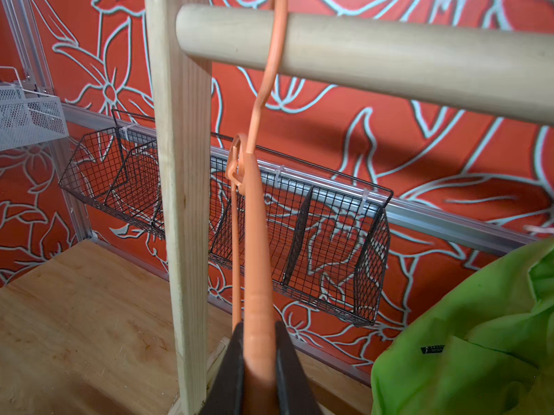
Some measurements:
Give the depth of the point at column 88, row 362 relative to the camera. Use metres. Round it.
around 0.46 m
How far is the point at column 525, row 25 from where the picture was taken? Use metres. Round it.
around 0.26 m
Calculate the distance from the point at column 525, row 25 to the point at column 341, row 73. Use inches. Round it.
around 12 in
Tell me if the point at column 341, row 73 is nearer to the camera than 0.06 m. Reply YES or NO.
NO
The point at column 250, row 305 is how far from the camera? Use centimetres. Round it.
around 8 cm
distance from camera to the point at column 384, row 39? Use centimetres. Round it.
around 10 cm
